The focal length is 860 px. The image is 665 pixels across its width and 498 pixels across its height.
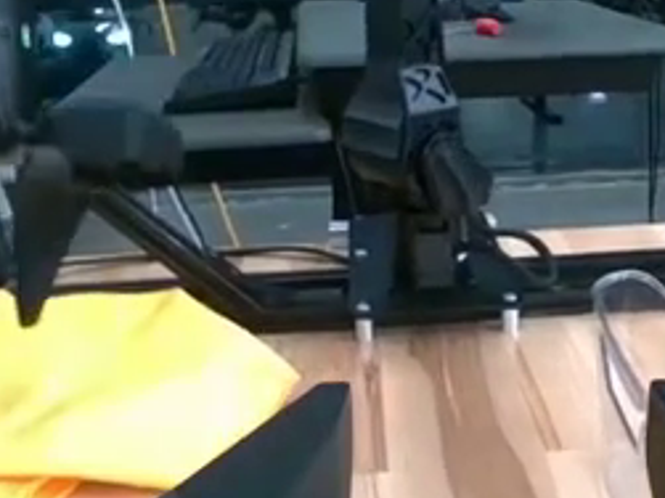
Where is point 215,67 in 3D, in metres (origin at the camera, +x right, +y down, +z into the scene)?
(-0.148, -0.238, 1.164)

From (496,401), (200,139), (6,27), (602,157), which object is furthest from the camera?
(602,157)

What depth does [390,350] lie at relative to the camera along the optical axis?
0.598 metres

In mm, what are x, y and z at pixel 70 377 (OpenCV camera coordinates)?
(-138, 69, 478)

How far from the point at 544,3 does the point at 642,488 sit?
3.210 feet

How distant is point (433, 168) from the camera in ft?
1.930

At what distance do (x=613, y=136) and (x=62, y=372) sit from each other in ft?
10.697

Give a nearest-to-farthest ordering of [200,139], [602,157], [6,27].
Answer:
1. [6,27]
2. [200,139]
3. [602,157]

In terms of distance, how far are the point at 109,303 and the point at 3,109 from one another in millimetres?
165

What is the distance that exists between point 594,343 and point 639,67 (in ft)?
1.533

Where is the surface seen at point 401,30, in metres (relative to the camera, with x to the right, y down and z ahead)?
(0.047, -0.143, 0.568)

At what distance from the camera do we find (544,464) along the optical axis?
0.458 m

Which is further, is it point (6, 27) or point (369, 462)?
point (369, 462)

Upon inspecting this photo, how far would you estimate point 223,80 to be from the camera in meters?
1.080

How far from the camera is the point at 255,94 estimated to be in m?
1.023

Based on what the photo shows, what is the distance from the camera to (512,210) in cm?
312.5

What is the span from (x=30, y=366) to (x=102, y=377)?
0.129 ft

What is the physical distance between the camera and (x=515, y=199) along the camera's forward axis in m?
3.261

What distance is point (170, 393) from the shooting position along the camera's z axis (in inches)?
18.53

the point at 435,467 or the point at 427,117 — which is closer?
the point at 435,467

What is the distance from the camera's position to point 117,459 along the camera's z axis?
1.475ft

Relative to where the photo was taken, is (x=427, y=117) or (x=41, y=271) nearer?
(x=41, y=271)

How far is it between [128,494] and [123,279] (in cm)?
28.9
